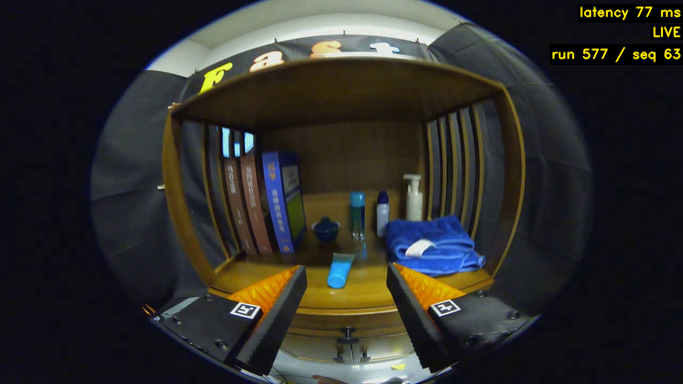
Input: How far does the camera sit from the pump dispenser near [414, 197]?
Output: 17.6in
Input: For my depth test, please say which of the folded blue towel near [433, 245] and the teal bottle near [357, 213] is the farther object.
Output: the teal bottle
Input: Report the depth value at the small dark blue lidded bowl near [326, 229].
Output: 17.9in
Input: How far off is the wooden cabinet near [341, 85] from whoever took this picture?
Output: 10.2in
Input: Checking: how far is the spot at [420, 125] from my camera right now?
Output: 19.2in
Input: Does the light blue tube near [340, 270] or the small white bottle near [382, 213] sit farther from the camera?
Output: the small white bottle
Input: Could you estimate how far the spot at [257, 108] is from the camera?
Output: 12.1in
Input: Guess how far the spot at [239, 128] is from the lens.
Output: 16.1in
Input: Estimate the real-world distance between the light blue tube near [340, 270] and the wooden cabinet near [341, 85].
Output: 15.5in
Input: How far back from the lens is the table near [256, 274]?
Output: 12.3in
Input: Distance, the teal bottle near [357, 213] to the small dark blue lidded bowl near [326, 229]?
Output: 3.8in
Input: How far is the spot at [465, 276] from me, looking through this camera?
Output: 9.5in
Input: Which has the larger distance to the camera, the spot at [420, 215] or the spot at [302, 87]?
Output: the spot at [420, 215]
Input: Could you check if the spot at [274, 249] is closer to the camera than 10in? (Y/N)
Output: N
